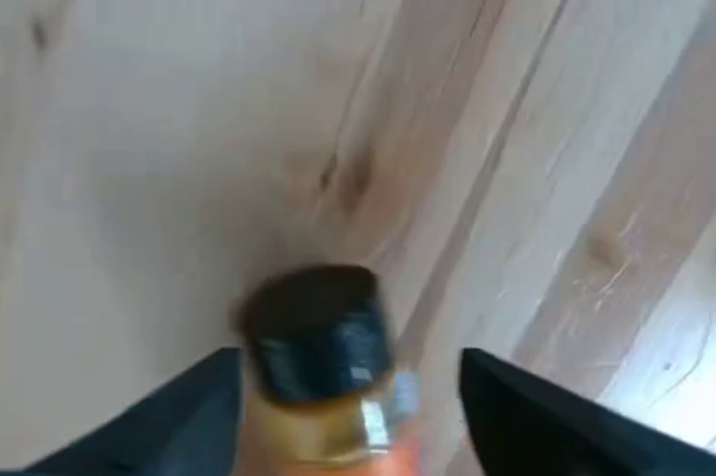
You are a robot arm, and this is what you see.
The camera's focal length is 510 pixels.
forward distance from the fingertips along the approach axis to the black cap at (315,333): 1 cm.
